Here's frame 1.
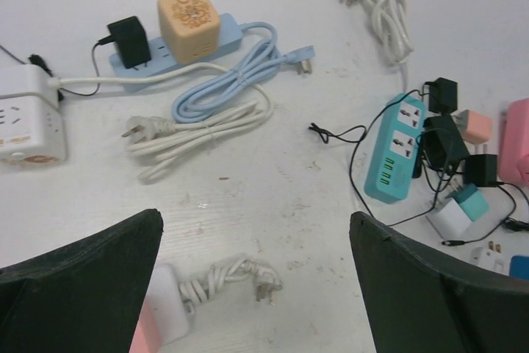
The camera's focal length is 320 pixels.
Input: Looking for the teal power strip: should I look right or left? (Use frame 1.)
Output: right
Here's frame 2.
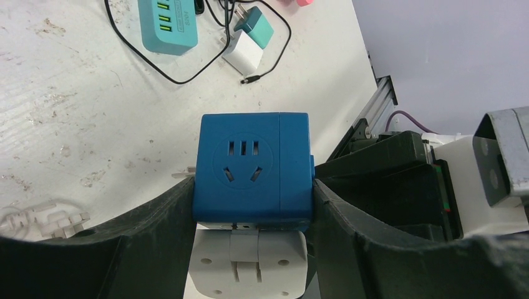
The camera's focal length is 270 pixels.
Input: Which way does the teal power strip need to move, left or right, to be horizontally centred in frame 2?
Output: right
